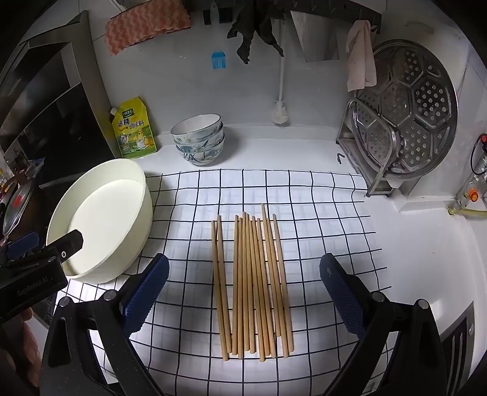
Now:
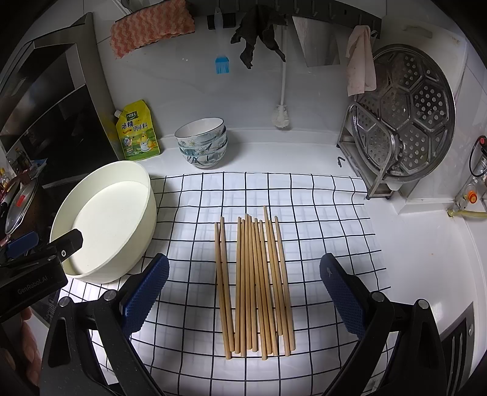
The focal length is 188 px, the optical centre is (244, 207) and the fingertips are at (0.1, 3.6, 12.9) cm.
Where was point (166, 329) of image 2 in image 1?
[162, 330]
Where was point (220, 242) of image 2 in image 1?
[217, 240]
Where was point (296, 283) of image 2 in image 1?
[295, 282]
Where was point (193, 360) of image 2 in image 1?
[190, 361]
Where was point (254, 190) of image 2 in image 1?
[252, 187]
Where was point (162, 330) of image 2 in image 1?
[159, 331]
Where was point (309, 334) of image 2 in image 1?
[307, 335]
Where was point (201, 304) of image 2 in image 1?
[198, 304]
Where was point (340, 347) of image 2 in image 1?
[340, 348]
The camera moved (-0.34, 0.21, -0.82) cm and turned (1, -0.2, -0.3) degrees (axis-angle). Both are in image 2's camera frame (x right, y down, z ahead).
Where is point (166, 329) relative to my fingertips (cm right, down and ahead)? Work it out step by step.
Same point in image 1: (162, 330)
Lens distortion: too large to triangulate
Estimated depth ≈ 22.8 cm
Right of the camera ≈ -12.2 cm
Down from the camera ≈ 18.9 cm
From the fingertips = (right, down, depth) − fingertips = (-12.2, 18.9, 22.8) − (0.1, 3.6, 12.9) = (-12.3, 15.3, 9.9) cm
Between the fingers? no
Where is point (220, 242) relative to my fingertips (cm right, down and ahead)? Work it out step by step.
Same point in image 1: (217, 240)
Lens distortion: small
With the camera's turn undone = (217, 240) rotated by (-1, 0.2, 0.3) degrees = (217, 243)
Parallax in x = 217 − 220 = -3 px, too small to triangulate
Estimated depth ≈ 32.7 cm
Right of the camera = (x − centre x) × depth ÷ focal length = (220 − 244) × 32.7 ÷ 188 = -4.2 cm
Down from the camera = (y − centre y) × depth ÷ focal length = (242 − 207) × 32.7 ÷ 188 = 6.1 cm
From the fingertips = (right, down, depth) − fingertips = (-4.2, 6.1, 32.7) − (0.1, 3.6, 12.9) = (-4.3, 2.5, 19.8) cm
Between the fingers? no
